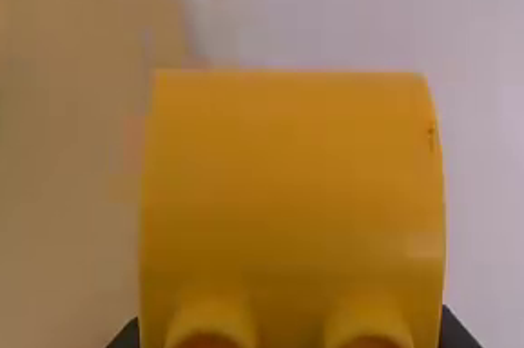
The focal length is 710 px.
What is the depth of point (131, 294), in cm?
23.4
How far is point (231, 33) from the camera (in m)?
0.232
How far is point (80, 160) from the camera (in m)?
0.237
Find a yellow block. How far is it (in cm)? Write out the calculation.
Position in the image: (294, 222)
Endpoints: (142, 296), (441, 296)
Size in the image = 441 - 142 = 299 px
Actual size: about 3.2 cm
Distance from the camera = focal length * actual size / size in the image = 710 * 3.2 / 299 = 7.6 cm
